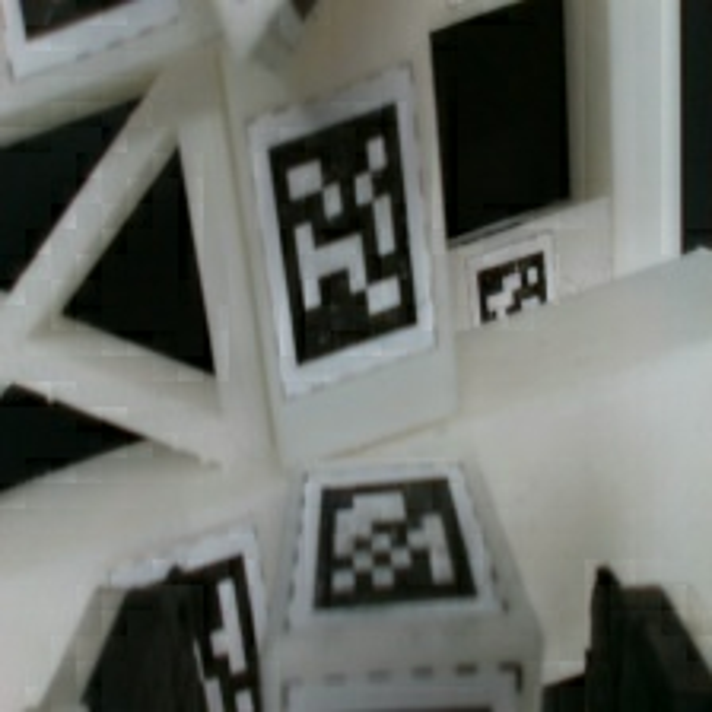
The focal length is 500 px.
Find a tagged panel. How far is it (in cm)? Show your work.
Pixel: (341, 230)
Endpoints: (256, 276), (435, 251)
Size in the image = sqrt((435 - 256)^2 + (276 - 251)^2) = 181 px
True size: about 2.8 cm
Distance = focal length * true size / size in the image = 500 * 2.8 / 181 = 7.7 cm
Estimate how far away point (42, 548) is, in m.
0.086
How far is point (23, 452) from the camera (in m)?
0.184
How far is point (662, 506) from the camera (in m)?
0.084
